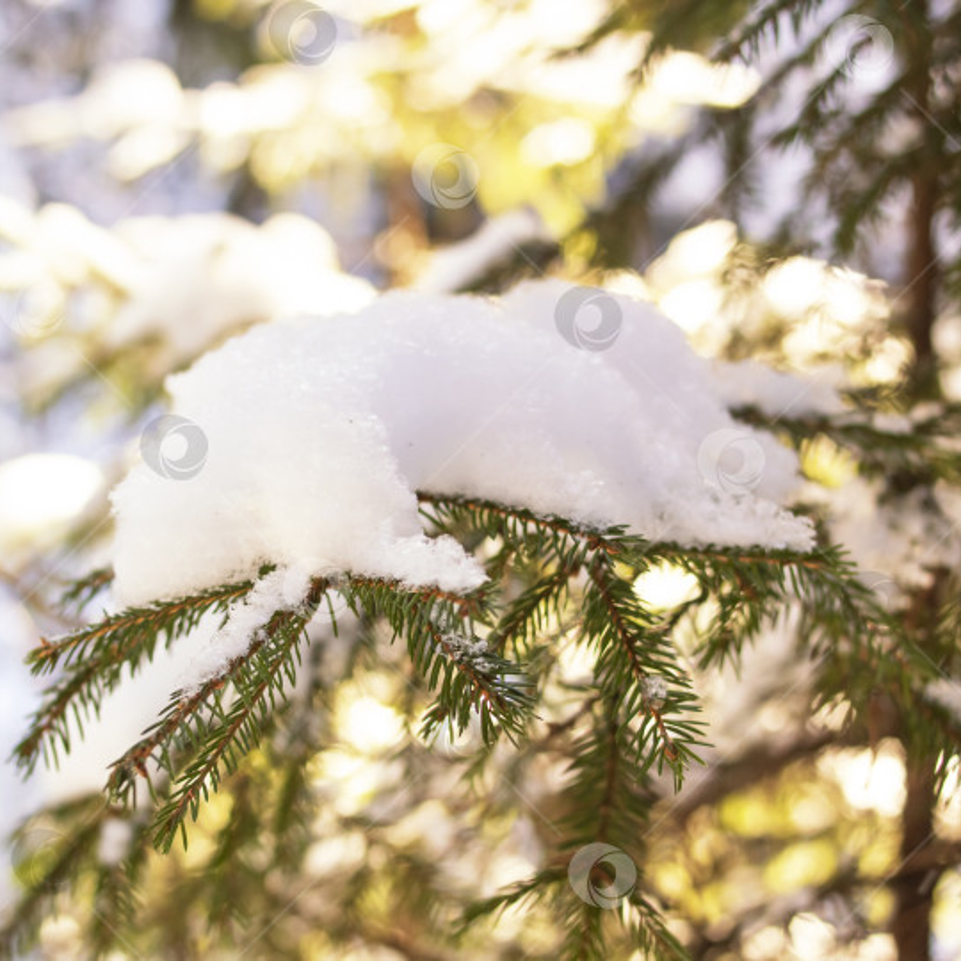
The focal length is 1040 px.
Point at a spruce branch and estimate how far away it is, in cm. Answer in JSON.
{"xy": [105, 664], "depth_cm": 40.1}
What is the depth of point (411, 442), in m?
0.411
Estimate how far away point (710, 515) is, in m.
0.411
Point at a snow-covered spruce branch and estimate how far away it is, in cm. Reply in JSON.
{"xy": [438, 652], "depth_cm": 35.8}
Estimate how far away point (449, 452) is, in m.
0.417
